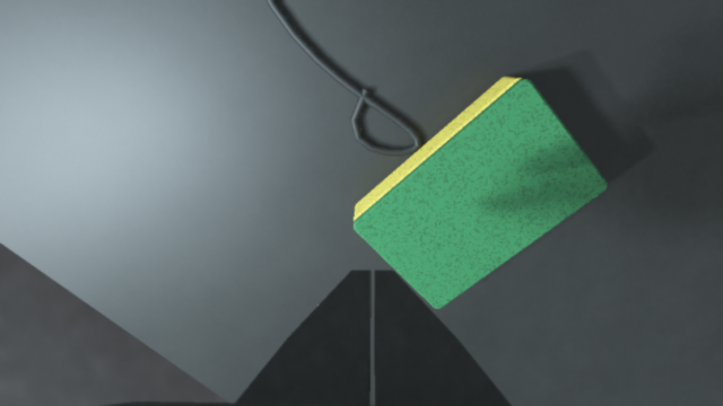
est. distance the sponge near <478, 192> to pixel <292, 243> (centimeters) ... 10.1
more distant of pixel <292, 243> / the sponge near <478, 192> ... pixel <292, 243>
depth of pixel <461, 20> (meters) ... 0.168
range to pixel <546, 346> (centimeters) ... 22.8
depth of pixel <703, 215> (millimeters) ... 197
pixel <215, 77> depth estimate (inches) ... 7.0
